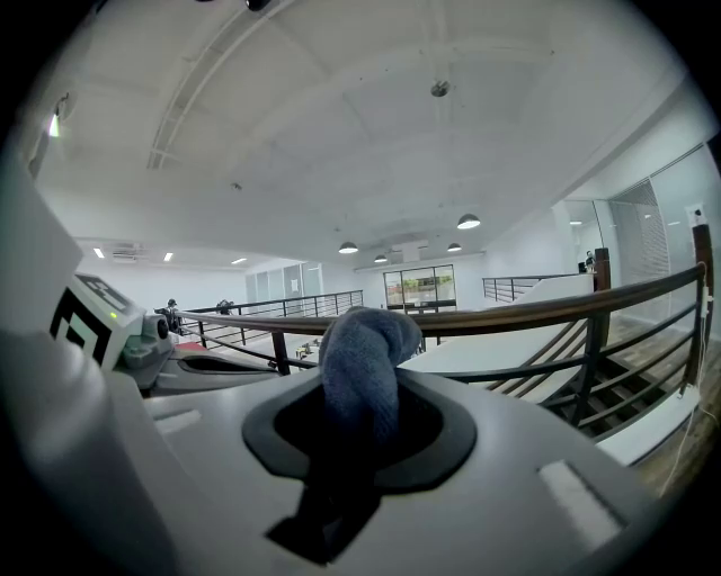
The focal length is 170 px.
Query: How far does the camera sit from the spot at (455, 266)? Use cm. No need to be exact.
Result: around 738cm
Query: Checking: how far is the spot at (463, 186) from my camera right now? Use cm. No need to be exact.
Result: around 368cm
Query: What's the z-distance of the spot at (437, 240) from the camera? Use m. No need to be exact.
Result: around 6.94m
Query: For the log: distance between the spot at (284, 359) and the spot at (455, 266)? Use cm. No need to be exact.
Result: around 813cm
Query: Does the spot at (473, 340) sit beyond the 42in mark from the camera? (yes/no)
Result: yes
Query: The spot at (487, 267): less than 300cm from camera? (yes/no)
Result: no
